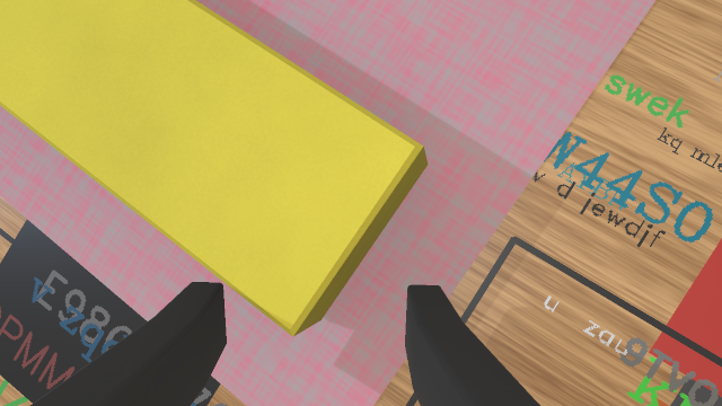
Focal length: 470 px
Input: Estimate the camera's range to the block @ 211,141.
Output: 12.4cm
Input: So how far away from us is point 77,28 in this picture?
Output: 13.4cm
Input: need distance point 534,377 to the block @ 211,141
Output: 11.0cm
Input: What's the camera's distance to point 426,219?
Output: 14.1cm
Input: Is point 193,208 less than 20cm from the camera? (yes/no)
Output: yes
